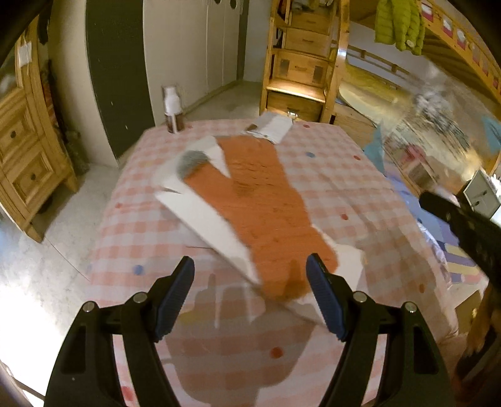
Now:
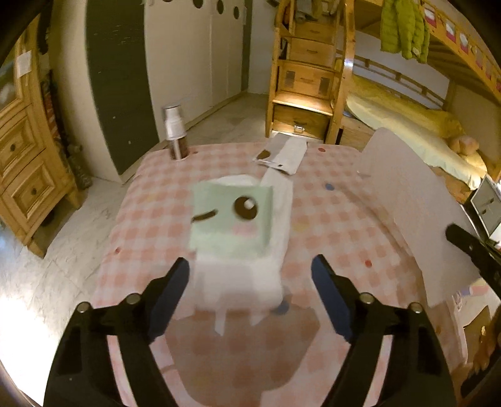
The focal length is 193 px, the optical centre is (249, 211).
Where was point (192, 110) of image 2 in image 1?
[188, 97]
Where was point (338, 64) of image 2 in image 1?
[332, 54]
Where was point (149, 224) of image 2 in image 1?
[148, 184]
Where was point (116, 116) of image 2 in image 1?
[114, 102]
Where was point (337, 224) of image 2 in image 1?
[315, 184]
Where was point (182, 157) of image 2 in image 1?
[178, 130]
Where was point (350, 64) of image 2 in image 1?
[343, 54]
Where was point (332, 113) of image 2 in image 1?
[324, 100]
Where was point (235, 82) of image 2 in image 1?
[230, 70]
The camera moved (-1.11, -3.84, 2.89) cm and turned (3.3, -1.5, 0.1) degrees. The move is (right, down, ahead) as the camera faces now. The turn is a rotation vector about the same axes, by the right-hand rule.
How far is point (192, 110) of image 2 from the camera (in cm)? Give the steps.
Match in image 1: (188, 97)
Lens distortion: too large to triangulate
Depth ≈ 132.0 cm
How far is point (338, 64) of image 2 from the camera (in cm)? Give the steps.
Match in image 1: (332, 54)
Lens distortion: too large to triangulate
Depth ≈ 127.8 cm
